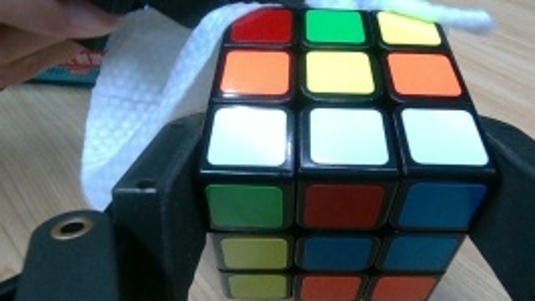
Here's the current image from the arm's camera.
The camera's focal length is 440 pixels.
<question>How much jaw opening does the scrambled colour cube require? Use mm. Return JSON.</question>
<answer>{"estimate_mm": 54}</answer>
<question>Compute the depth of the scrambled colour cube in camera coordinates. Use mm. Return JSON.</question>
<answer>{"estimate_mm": 81}</answer>
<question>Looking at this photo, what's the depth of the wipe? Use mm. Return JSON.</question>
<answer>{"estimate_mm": 145}</answer>
